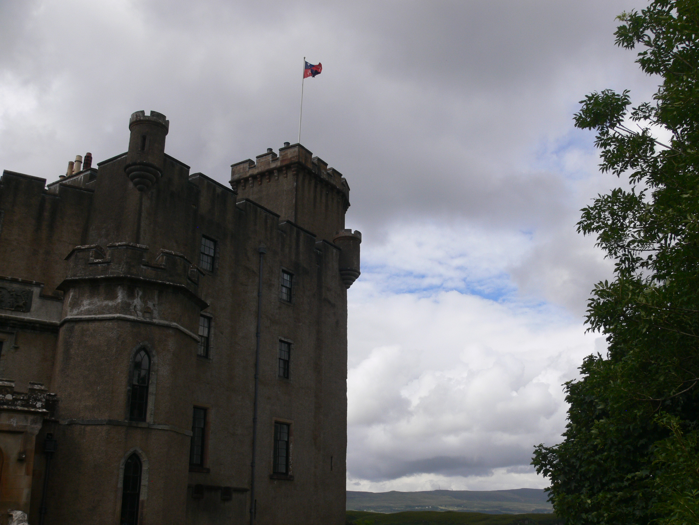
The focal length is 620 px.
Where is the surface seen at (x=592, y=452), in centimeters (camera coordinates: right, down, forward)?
(683, 533, 1742)

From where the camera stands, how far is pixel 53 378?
18.7m

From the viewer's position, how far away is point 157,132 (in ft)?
74.7

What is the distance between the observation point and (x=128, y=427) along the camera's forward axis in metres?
17.5

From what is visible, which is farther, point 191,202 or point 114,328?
point 191,202

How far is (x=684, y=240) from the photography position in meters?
13.9

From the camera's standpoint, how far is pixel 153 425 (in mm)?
18031

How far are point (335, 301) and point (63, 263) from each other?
46.7 feet

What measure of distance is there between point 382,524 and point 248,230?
41.1m

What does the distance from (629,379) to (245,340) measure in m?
15.6

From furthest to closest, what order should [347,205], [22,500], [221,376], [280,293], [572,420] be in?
1. [347,205]
2. [280,293]
3. [221,376]
4. [572,420]
5. [22,500]

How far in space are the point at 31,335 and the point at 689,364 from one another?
1889 cm

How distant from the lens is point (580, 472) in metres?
18.1

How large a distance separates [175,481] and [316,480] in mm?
11120

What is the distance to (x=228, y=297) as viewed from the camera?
2544cm

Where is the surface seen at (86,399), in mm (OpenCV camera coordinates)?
(-7491, 3894, 17656)

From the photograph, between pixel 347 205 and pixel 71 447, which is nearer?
pixel 71 447

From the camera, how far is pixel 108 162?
76.9 feet

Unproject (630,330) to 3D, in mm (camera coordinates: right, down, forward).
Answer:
(6631, 1608, 14594)

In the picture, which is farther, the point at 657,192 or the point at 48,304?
the point at 48,304

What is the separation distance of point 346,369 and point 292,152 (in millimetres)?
11938

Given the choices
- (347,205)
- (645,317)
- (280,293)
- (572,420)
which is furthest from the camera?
(347,205)

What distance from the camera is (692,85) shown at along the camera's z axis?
47.9 ft
